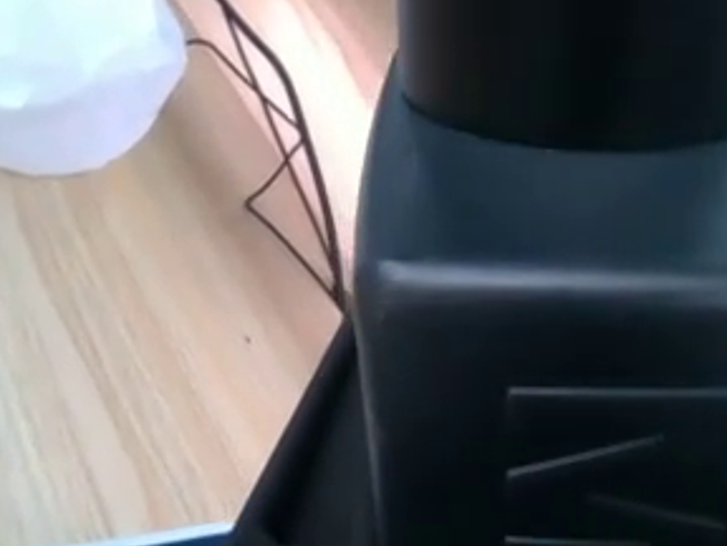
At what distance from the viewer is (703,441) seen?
5.8 centimetres

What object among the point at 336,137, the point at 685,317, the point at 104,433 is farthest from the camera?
the point at 336,137

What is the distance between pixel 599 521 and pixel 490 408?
0.015 m

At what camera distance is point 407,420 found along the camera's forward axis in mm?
61

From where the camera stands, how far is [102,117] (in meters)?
0.309

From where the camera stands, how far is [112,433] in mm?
243

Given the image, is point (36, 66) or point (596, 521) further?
point (36, 66)

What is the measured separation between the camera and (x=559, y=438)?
0.060 metres

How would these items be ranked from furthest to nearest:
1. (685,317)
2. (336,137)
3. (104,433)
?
(336,137) > (104,433) > (685,317)

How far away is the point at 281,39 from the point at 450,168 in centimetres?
55.0

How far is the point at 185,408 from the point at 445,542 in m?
0.225

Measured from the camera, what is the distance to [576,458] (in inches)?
2.39

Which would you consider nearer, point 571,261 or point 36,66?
point 571,261

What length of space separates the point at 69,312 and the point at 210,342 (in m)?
0.065

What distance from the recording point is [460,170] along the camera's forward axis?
65mm

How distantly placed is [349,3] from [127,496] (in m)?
0.438

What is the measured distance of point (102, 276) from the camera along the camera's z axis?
0.302 metres

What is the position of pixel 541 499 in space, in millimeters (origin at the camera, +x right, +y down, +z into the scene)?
(14, 18, 63)

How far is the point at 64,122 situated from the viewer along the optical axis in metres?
0.294

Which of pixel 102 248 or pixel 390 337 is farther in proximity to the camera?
pixel 102 248

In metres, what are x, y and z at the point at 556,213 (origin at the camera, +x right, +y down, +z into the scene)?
(0.014, -0.004, 0.060)

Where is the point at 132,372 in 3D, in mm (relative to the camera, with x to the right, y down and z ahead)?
(-73, 32, 273)
